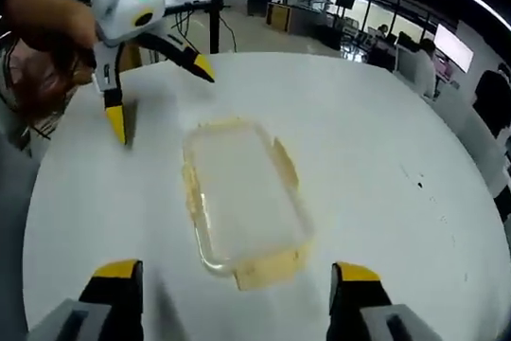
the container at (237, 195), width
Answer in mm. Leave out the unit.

116

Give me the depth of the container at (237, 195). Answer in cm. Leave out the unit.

21

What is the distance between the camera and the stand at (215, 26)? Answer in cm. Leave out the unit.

61

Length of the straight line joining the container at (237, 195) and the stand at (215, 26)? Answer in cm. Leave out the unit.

70

